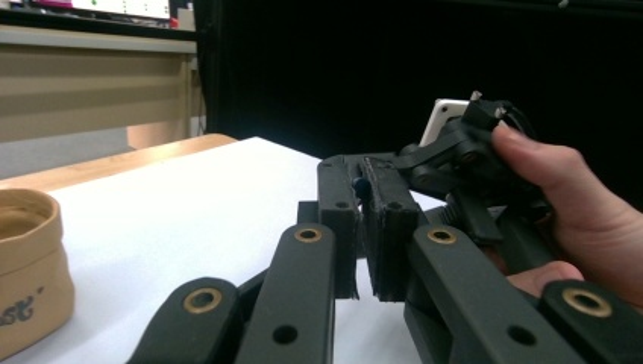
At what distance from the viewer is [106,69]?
4.723 feet

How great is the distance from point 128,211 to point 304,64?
1.008m

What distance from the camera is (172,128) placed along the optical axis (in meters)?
1.853

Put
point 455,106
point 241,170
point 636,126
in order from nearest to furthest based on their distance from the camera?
point 455,106 < point 241,170 < point 636,126

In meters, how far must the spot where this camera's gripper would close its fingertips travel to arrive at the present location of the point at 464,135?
0.088

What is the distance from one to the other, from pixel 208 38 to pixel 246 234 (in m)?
1.326

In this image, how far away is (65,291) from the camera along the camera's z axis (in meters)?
0.204

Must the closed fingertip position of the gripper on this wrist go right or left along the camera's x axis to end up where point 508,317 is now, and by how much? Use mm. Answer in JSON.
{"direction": "right", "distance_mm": 20}

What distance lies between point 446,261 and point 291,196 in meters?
0.360

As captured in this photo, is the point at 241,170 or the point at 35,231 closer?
the point at 35,231

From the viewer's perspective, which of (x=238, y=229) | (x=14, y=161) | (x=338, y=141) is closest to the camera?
(x=238, y=229)

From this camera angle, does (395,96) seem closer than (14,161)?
Yes

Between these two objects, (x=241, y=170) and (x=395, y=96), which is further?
(x=395, y=96)

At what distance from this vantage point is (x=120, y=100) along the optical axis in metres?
1.539

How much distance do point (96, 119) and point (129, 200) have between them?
55.84 inches

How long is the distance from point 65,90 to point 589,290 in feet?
5.682

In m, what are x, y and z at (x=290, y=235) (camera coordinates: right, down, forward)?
(-0.007, 0.012, 0.076)

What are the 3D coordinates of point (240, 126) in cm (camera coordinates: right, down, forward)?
(-36.1, -24.7, 146.9)

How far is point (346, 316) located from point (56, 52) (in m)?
1.579

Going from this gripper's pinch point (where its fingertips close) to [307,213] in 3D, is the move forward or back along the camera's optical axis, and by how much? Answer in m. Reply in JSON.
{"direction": "back", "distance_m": 0.017}

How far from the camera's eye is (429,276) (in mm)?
67

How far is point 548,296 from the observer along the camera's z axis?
59 millimetres

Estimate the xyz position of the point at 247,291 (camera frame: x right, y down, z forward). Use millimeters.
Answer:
(-16, 23, 70)

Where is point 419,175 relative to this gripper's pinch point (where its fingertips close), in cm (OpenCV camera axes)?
(3.9, -0.5, 5.4)

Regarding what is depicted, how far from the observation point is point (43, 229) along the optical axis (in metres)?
0.180

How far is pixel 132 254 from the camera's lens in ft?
0.924

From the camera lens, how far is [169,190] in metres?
0.388
